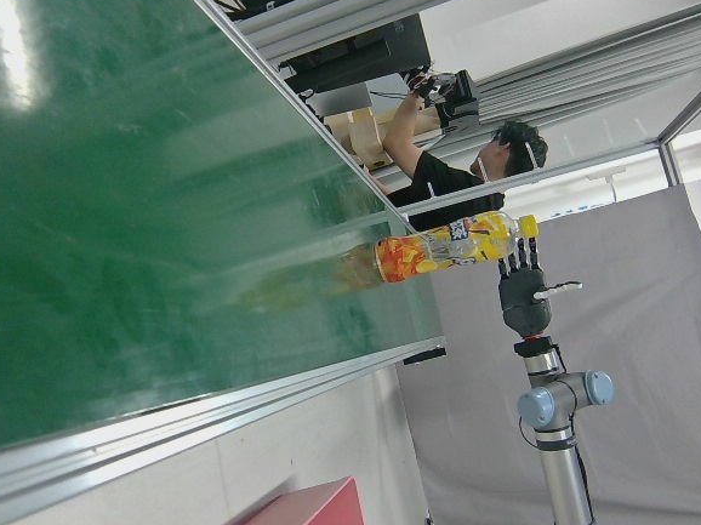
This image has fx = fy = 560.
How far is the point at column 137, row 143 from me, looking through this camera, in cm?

25.3 cm

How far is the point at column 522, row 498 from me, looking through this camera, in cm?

160.9 cm

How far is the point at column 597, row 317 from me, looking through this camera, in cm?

162.0 cm

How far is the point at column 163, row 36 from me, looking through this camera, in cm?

30.3 cm

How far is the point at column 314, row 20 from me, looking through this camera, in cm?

63.6 cm

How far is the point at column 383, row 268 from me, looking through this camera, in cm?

82.9 cm

